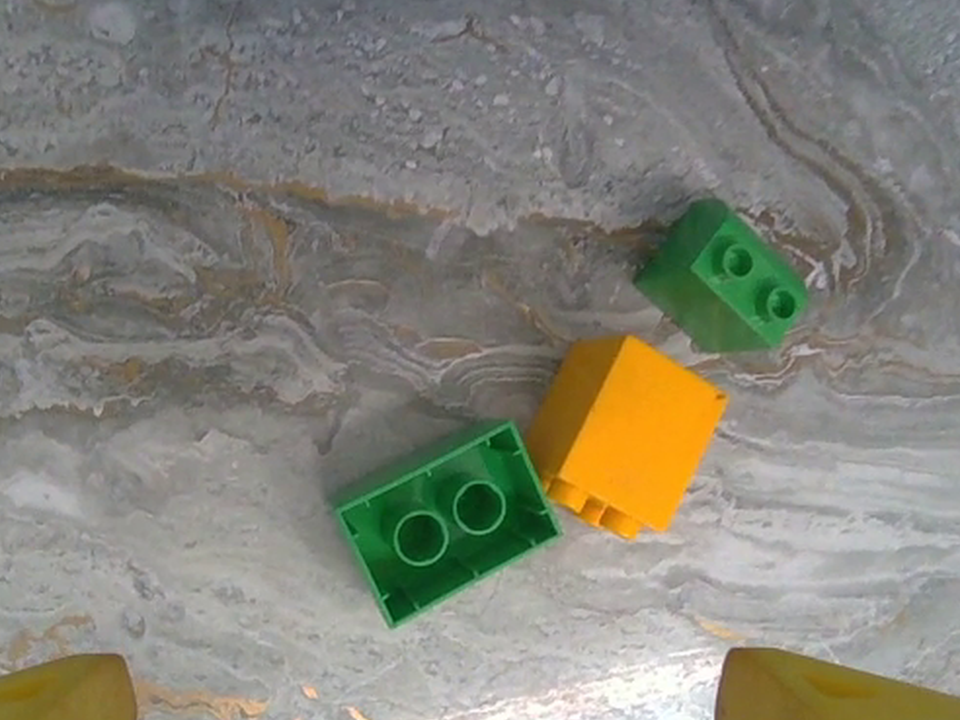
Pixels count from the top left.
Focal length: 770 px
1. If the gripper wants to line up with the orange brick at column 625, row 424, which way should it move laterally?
Right.
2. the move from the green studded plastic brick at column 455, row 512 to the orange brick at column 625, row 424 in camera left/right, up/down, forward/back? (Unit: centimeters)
Right by 4.0 cm; up by 2.1 cm; back by 0.1 cm.
